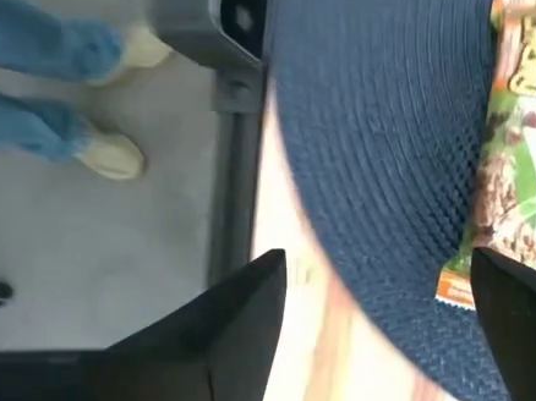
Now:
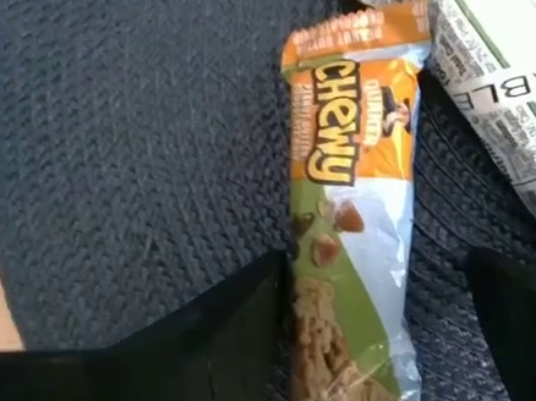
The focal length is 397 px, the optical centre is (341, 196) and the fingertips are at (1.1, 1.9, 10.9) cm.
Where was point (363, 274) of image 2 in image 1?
[534, 155]
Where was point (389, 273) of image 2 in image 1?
out of view
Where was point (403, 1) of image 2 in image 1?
out of view
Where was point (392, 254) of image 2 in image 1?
out of view
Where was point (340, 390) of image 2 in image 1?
[505, 222]
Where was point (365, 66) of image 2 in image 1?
out of view
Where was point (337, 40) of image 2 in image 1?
out of view
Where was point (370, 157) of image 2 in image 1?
out of view
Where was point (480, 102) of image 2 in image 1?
out of view
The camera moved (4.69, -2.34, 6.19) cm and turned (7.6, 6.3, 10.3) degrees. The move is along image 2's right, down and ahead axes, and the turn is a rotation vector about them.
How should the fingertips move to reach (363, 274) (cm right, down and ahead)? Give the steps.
In image 1: (534, 155)
Lens distortion: small
With the camera's turn undone = (534, 155) rotated by (-7.6, -6.3, -10.3) degrees = (476, 180)
Parallax in x = 476 - 363 = 113 px
Pixels from centre = 476 - 341 = 135 px
Depth = (focal length * move right - pixels from centre * move ahead) / parallax = (397 * 4.69 - 135 * 6.19) / 113 = (1861.93 - 835.65) / 113 = 1026.28 / 113 = 9.1 cm
Right of the camera = (x - centre x) * depth / focal length = (363 - 341) * 9.1 / 397 = 0.5 cm
Down from the camera = (y - centre y) * depth / focal length = (274 - 196) * 9.1 / 397 = 1.8 cm
From the fingertips = (right, down, depth) - fingertips = (0.5, 1.8, 9.1) - (1.1, 1.9, 10.9) = (-0.6, -0.1, -1.8) cm
Between the fingers? yes
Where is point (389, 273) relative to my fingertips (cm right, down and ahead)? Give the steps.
In image 1: out of view, so can't triangulate
Estimated depth ~ 9.2 cm
Right of the camera = (x - centre x) * depth / focal length = (389 - 341) * 9.2 / 397 = 1.1 cm
Down from the camera = (y - centre y) * depth / focal length = (273 - 196) * 9.2 / 397 = 1.8 cm
From the fingertips = (right, down, depth) - fingertips = (1.1, 1.8, 9.2) - (1.1, 1.9, 10.9) = (0.0, -0.1, -1.7) cm
Between the fingers? yes
